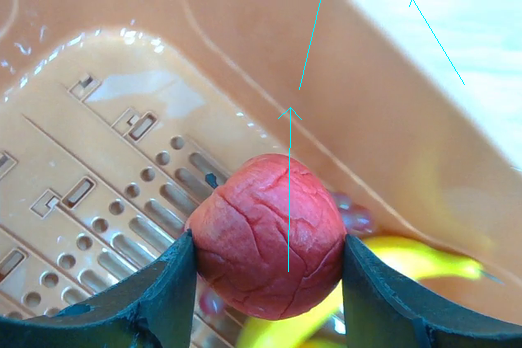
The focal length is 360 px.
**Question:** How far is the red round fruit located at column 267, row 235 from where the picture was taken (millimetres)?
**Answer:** 119mm

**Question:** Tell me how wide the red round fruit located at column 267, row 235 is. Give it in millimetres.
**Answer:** 55mm

